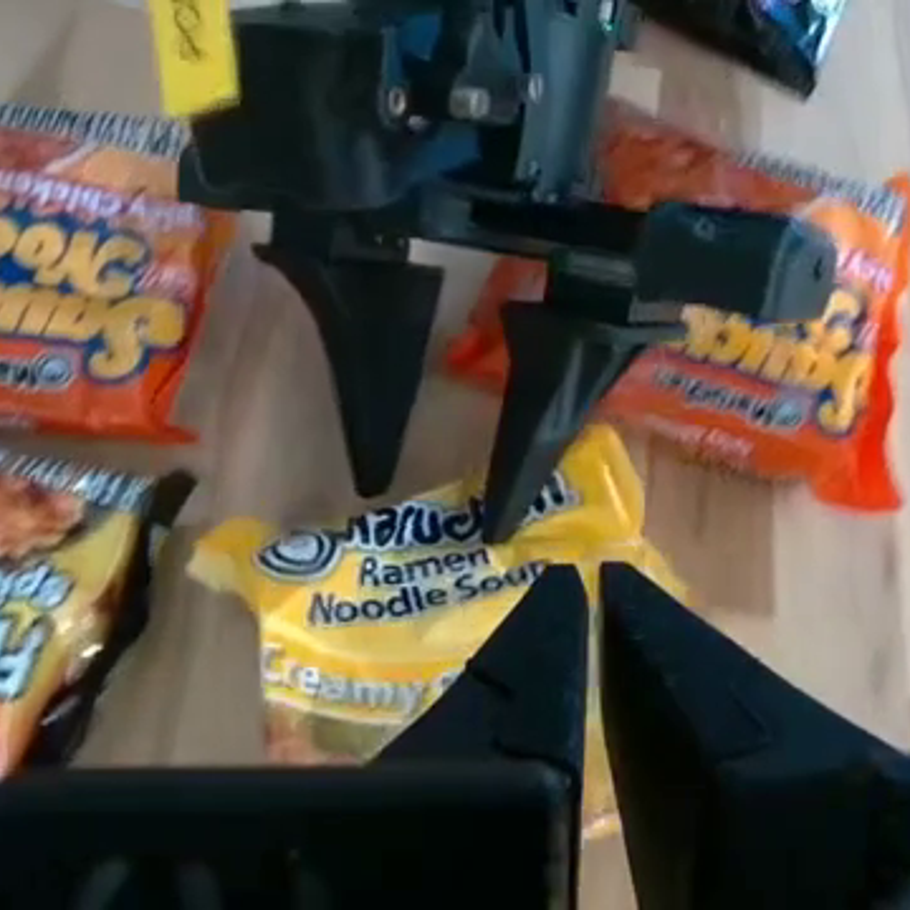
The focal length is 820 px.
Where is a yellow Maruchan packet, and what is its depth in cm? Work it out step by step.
Position in the image: (382, 592)
Opposite edges: (262, 656), (641, 493)
Apparent size = sqrt((641 - 262)**2 + (656 - 493)**2) = 413 px
Actual size ~ 11.6 cm
Depth = focal length * actual size / apparent size = 820 * 11.6 / 413 = 23.0 cm
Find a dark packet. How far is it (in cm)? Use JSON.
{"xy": [792, 39], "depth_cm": 34.1}
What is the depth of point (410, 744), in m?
0.062
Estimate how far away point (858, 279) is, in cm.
27.0
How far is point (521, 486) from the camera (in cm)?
22.1
